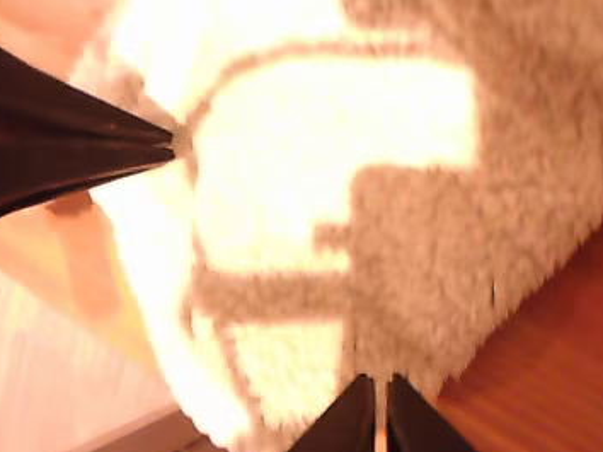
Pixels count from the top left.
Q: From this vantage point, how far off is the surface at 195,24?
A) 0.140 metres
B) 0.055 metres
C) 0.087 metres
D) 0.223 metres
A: D)
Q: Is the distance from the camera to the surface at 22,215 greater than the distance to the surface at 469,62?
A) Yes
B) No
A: A)
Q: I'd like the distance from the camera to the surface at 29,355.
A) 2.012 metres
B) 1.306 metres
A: B)
